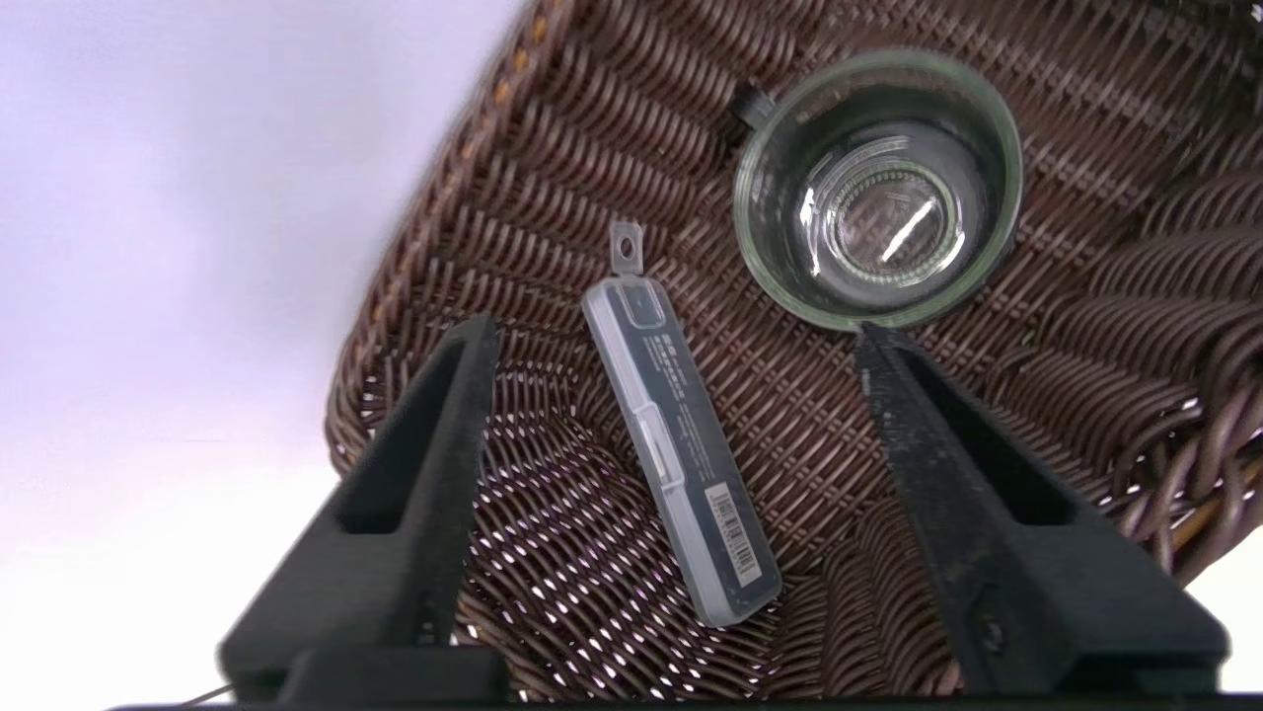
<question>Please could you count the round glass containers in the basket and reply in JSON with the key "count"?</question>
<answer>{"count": 1}</answer>
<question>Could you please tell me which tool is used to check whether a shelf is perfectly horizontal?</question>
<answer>A spirit level</answer>
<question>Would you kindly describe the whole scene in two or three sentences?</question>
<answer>A dark brown woven basket sits on a pale, brightly lit surface, seen from above. Inside it are a round clear glass container and a slim translucent case with a printed dark panel and a barcode label. Two black gripper jaws come in from the bottom of the view.</answer>
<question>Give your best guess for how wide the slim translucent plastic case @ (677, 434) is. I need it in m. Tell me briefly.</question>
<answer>Maybe 0.031 metres.</answer>
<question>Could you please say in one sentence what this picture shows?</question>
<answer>A gripper's two dark jaws reach over a brown woven basket that holds a clear round glass container and a slim plastic case with a hanging tab.</answer>
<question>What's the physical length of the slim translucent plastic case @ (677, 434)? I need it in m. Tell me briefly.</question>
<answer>0.130 metres, roughly.</answer>
